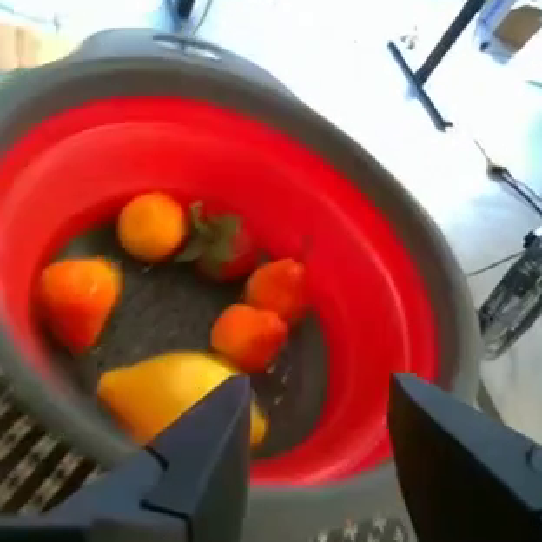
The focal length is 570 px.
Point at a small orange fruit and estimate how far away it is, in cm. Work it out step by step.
Pixel: (153, 218)
Edges: (117, 227), (186, 227)
Apparent span = 186 - 117 = 69 px
Real span ≈ 3.2 cm
Distance from the camera = focal length · real span / apparent span = 570 · 3.2 / 69 = 26.4 cm
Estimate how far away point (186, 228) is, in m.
0.267
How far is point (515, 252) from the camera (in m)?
2.428
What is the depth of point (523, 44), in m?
4.105
